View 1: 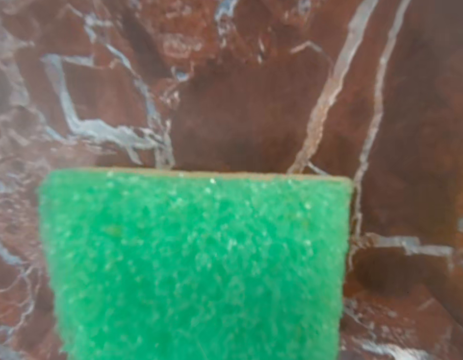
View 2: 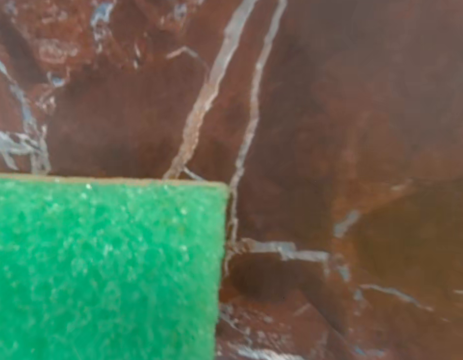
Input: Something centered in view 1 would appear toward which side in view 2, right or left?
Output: left
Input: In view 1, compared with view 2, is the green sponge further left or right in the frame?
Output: right
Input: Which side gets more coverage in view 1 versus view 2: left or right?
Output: left
